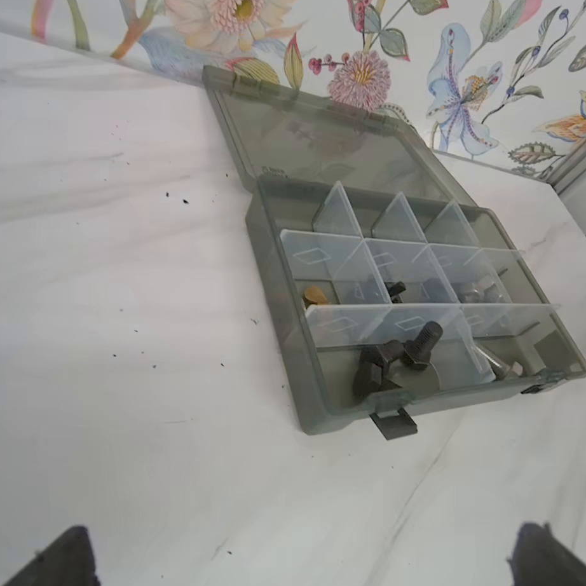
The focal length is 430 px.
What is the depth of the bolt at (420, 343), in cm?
34.4
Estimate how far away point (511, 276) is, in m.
0.470
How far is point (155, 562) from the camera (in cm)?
22.2
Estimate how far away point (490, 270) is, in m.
0.407
